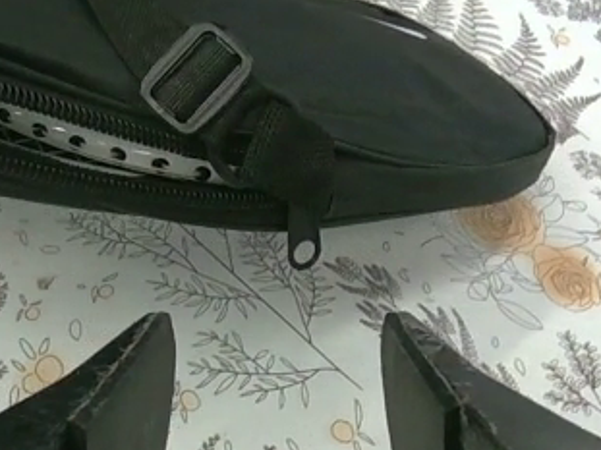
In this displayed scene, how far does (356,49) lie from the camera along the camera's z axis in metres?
0.250

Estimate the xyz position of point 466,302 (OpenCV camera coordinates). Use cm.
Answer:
(6.7, 3.2, 31.0)

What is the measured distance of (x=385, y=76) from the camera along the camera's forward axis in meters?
0.248

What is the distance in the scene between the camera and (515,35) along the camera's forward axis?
1.378 feet

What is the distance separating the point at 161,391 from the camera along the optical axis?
0.133 meters

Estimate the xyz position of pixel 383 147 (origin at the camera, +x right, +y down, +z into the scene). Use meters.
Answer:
(0.024, -0.022, 0.222)

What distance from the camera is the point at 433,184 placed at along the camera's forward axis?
23.3 cm

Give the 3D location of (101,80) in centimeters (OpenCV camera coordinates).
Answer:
(-4.5, -3.3, 17.1)

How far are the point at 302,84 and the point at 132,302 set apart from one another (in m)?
0.119

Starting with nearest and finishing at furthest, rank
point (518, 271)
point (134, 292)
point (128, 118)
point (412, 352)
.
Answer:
point (412, 352) → point (128, 118) → point (134, 292) → point (518, 271)

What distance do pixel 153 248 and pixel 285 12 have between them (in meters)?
0.114

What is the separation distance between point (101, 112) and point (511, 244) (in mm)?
212

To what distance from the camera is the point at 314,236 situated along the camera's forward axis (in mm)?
215

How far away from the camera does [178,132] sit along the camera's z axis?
0.181 meters

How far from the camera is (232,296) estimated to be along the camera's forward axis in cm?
29.8

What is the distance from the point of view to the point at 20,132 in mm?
166

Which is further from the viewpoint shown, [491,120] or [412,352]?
[491,120]

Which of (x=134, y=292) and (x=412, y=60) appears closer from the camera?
(x=412, y=60)

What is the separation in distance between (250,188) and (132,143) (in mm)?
34

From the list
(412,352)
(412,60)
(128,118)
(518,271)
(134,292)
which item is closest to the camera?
(412,352)

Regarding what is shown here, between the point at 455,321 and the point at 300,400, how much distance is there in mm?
73

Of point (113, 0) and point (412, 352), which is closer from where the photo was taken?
point (412, 352)

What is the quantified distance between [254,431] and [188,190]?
11.3 centimetres
